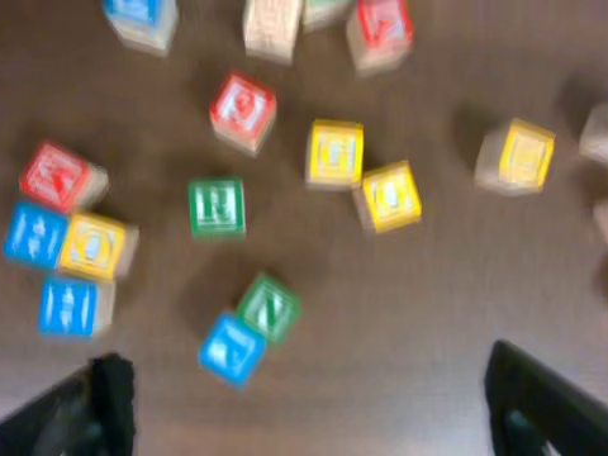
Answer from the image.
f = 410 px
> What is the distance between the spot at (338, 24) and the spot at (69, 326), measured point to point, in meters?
0.253
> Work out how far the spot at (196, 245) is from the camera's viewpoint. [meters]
0.267
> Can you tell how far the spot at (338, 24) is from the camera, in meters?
0.278
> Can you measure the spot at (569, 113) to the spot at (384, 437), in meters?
0.261
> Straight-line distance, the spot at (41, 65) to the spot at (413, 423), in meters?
0.341
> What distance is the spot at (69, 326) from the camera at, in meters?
0.229
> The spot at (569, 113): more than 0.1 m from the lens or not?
Yes
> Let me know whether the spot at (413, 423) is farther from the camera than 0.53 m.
No
